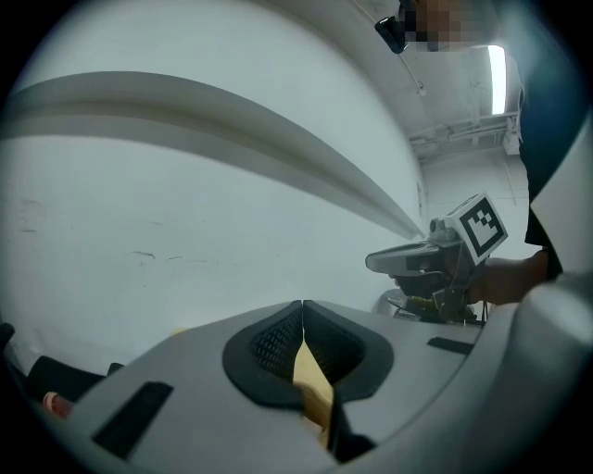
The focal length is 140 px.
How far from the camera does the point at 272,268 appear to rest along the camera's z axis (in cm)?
54.4

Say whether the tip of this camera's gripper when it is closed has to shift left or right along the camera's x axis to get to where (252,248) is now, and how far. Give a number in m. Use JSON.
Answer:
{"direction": "left", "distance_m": 0.175}

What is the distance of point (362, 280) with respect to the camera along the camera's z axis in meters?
0.94

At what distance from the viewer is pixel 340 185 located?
80.5 cm

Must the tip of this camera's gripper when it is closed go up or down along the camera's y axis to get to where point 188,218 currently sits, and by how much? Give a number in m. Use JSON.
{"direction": "up", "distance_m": 0.107}

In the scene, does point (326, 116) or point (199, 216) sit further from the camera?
point (326, 116)

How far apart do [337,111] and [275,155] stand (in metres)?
0.42

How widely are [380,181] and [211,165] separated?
911 millimetres

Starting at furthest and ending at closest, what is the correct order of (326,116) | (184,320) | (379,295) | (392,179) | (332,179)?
(379,295) > (392,179) > (332,179) > (326,116) > (184,320)

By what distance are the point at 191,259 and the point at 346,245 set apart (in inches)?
30.56

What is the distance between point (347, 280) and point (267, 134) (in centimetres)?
88.4

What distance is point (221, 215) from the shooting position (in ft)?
1.43

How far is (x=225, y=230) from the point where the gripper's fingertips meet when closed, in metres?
0.42

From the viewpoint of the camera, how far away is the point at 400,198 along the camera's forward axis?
105.9cm

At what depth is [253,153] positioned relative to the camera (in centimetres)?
49.4

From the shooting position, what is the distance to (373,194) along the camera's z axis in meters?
0.91

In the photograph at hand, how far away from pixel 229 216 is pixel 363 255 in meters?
0.88

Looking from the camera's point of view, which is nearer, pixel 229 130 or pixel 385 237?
pixel 229 130

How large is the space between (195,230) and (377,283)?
1.32 metres

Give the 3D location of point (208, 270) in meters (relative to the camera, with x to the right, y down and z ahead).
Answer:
(-0.296, 0.118, 0.408)

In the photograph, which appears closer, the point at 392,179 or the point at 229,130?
the point at 229,130

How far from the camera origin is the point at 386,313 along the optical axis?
1.32 metres

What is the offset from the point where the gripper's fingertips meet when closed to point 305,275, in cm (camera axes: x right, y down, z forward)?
(2.6, 13.6, 52.7)

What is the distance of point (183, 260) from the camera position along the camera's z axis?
0.36m

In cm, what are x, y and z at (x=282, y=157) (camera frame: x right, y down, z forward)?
(-7.1, -34.2, 57.0)

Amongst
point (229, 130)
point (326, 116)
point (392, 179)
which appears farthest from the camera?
point (392, 179)

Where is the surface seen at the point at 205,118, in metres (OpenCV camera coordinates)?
(-0.339, -0.429, 0.365)
